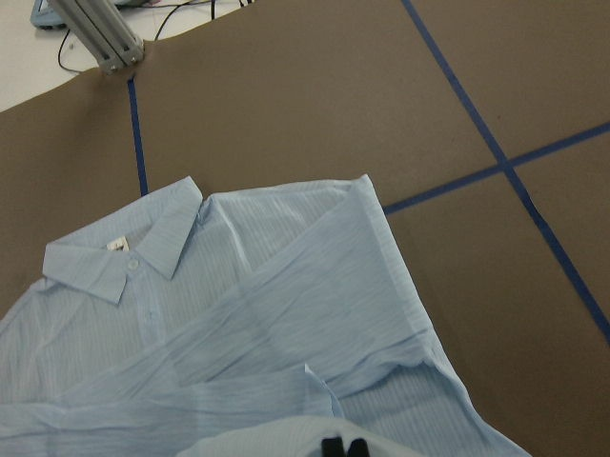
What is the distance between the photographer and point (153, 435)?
0.416 metres

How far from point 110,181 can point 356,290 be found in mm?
361

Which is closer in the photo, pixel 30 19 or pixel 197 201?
pixel 197 201

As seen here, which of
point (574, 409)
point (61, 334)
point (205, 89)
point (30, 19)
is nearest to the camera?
point (574, 409)

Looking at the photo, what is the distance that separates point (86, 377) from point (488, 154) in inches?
18.99

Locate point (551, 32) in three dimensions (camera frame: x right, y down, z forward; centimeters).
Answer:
(28.4, -22.6, 50.9)

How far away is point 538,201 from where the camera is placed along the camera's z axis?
1.408 ft

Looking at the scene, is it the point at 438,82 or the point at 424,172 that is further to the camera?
the point at 438,82

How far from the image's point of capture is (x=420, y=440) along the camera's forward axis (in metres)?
0.365

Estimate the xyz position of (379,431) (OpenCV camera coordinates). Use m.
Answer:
(0.063, 0.175, 0.376)

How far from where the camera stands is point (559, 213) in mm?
419

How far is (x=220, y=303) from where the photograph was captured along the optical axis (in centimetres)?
45.9

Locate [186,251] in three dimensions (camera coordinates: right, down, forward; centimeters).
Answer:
(-13.6, 2.8, 49.9)

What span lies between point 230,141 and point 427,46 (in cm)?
27.2

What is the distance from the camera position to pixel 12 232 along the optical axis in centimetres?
58.1

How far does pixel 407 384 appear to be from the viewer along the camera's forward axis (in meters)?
0.386

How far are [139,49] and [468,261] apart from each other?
0.540 m

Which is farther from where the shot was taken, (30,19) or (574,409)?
(30,19)

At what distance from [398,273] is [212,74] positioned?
15.30 inches

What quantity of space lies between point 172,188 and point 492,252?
0.373 m

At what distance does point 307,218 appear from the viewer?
1.581ft

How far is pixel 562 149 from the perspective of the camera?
44.6 cm

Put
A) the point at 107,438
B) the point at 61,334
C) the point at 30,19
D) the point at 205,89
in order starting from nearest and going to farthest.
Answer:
the point at 107,438
the point at 61,334
the point at 205,89
the point at 30,19
